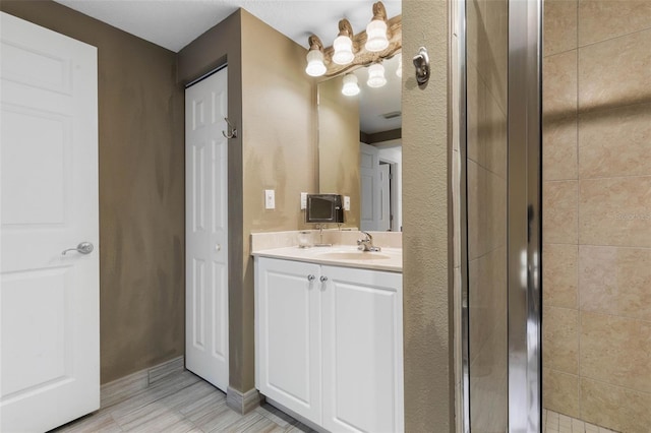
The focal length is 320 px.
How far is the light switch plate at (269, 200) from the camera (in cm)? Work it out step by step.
Edge pixels: (269, 189), (270, 209)
Actual size ≈ 11.9 cm
Size in pixels = √((270 − 269)² + (209 − 189)²) = 20 px
Distance = focal length × actual size / size in pixels = 320 × 11.9 / 20 = 190.4 cm
